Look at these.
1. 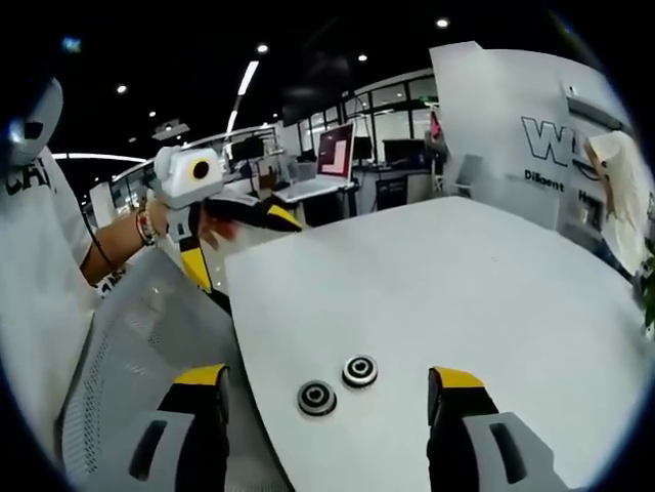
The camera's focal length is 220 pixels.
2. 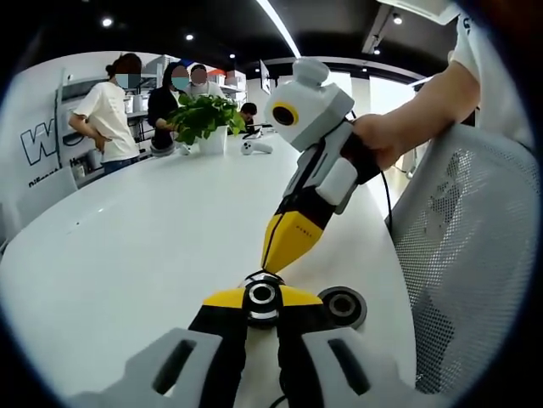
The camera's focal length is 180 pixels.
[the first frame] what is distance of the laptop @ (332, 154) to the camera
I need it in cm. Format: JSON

{"answer_cm": 82.8}

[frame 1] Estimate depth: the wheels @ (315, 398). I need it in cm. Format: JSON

{"answer_cm": 20.7}

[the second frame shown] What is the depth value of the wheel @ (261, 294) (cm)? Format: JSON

{"answer_cm": 10.8}

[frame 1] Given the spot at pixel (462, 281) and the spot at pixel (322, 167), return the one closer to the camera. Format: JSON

{"answer": "spot at pixel (462, 281)"}

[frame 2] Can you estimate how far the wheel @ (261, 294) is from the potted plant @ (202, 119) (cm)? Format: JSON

{"answer_cm": 75.5}

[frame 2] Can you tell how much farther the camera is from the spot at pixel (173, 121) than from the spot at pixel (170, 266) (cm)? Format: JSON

{"answer_cm": 46.4}

